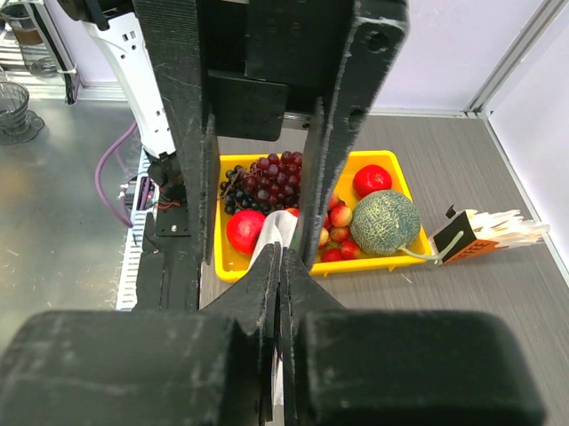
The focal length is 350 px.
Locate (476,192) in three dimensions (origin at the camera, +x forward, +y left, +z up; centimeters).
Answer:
(77.1, -42.6, 4.6)

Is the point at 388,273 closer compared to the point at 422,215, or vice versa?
the point at 388,273

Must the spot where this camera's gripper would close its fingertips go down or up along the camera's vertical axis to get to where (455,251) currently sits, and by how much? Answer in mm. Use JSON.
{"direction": "down", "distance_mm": 50}

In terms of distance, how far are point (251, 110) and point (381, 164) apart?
0.585 m

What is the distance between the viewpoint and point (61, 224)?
2.022 ft

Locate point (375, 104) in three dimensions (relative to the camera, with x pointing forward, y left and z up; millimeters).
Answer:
(937, -242, 293)

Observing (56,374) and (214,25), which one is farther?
(214,25)

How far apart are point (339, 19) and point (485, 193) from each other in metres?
0.771

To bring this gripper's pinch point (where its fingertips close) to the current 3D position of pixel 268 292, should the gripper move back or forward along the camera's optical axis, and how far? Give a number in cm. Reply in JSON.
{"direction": "back", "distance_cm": 5.7}

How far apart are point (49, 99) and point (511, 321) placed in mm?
1044

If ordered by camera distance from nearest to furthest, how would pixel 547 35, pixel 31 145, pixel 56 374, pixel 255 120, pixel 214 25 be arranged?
pixel 56 374
pixel 214 25
pixel 255 120
pixel 31 145
pixel 547 35

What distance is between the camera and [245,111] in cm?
18.0

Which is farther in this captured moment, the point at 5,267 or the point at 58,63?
the point at 58,63

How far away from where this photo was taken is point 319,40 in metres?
0.141

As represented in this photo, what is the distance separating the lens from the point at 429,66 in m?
0.843

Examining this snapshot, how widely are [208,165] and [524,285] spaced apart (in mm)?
726

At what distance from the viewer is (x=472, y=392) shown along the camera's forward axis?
30 millimetres

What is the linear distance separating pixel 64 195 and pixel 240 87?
0.626m

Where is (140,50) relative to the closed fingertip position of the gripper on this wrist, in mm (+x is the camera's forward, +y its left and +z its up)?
(289, 182, 225)

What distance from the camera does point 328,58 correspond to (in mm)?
145

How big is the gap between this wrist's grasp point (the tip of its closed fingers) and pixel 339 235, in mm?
488

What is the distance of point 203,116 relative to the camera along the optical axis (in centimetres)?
14.6

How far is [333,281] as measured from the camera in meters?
0.621

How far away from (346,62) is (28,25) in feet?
2.880

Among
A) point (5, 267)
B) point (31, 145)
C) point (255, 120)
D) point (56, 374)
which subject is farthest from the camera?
point (31, 145)

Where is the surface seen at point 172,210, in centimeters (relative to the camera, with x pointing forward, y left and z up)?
(64.6, 21.0, 0.3)

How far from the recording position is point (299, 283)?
100 millimetres
